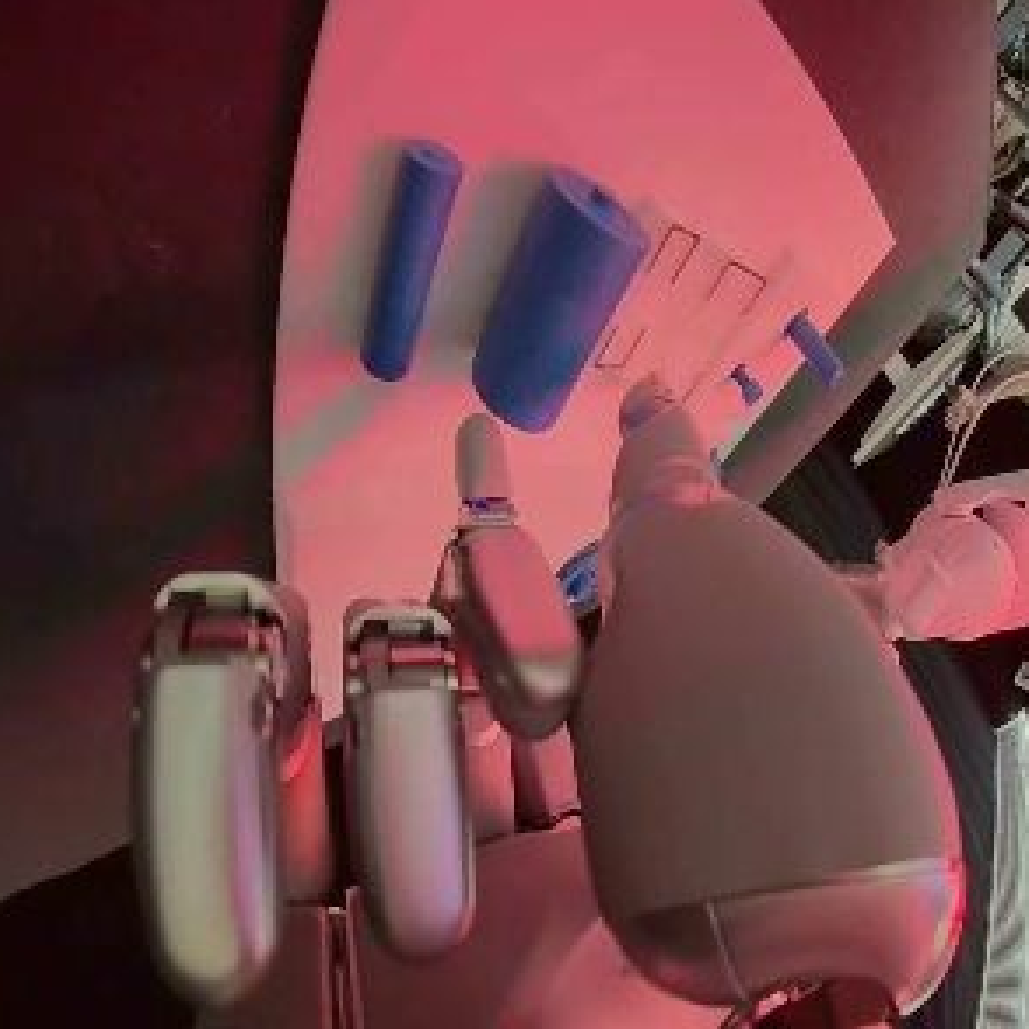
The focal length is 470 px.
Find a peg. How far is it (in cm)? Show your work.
Position in the image: (414, 257)
Edges: (386, 381), (435, 148)
Size in the image = sqrt((435 - 386)^2 + (381 - 148)^2) = 238 px
True size: about 5.0 cm
Distance = focal length * true size / size in the image = 470 * 5.0 / 238 = 9.9 cm
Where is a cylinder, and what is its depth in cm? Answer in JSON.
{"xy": [558, 299], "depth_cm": 11.9}
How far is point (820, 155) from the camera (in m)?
0.171
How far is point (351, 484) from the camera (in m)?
0.160
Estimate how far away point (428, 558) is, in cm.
23.1
